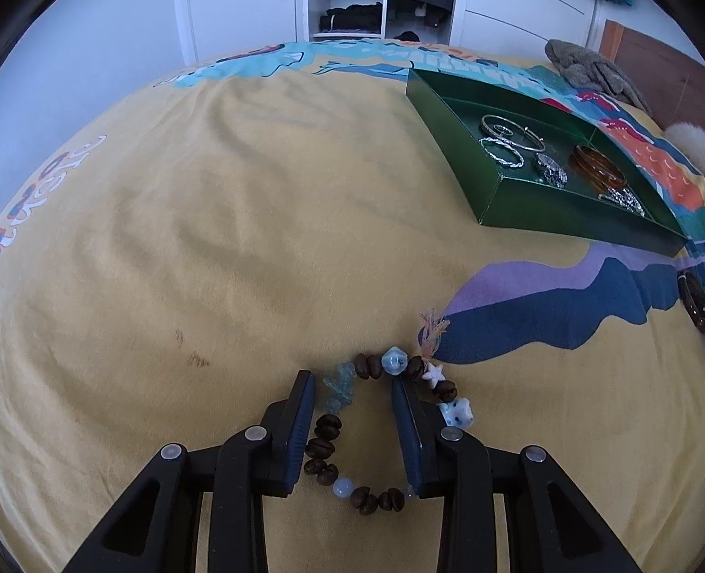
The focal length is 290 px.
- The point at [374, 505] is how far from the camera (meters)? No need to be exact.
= 0.08
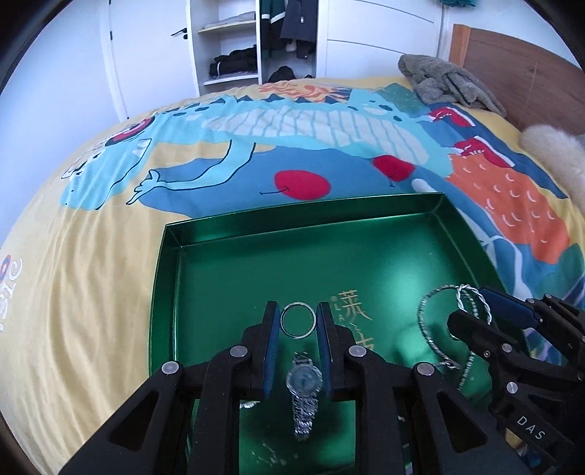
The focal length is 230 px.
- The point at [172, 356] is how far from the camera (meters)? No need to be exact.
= 0.14
